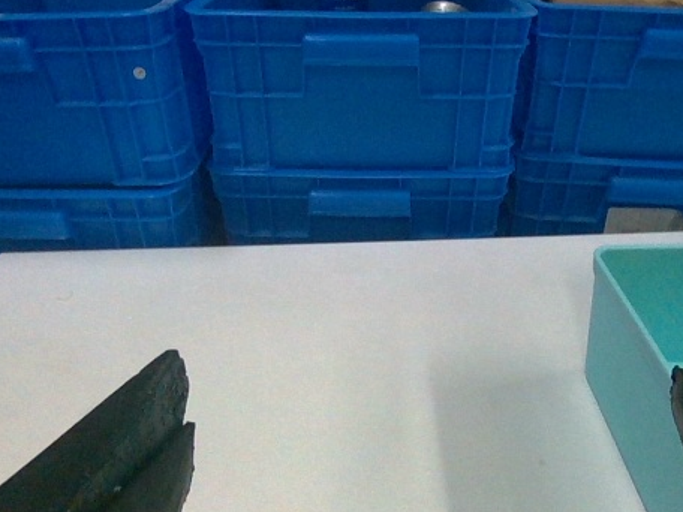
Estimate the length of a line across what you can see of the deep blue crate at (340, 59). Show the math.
True size ≈ 28.5 cm
Endpoints: (205, 59), (518, 59)
Size in pixels = 518 - 205 = 313 px
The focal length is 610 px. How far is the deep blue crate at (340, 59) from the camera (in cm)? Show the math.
Distance = focal length × true size / size in pixels = 610 × 28.5 / 313 = 55.5 cm
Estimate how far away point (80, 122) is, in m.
0.532
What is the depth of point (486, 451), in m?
0.380
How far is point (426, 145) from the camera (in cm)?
59.8
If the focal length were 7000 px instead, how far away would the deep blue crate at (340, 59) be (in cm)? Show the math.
Distance = focal length × true size / size in pixels = 7000 × 28.5 / 313 = 637.4 cm
